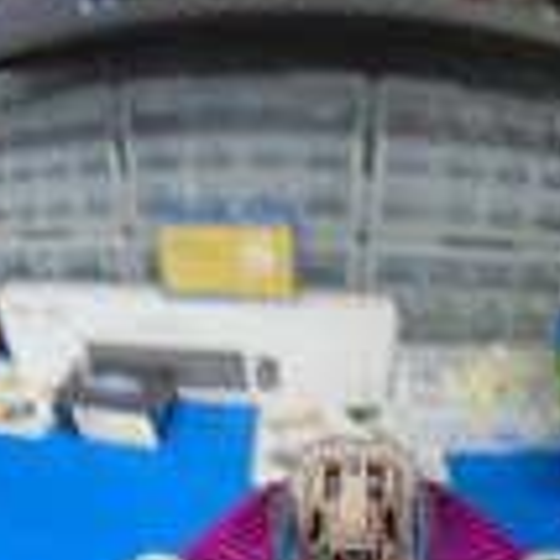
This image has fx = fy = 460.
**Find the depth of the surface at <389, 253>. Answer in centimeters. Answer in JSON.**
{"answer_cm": 53.9}

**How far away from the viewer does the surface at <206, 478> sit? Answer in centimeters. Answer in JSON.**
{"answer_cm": 45.9}

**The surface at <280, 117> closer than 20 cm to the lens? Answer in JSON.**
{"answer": false}

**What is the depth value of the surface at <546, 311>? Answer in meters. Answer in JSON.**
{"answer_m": 0.552}

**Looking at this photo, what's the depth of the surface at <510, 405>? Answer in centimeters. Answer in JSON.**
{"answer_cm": 44.6}

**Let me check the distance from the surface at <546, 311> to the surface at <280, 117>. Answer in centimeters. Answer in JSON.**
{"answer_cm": 43.3}

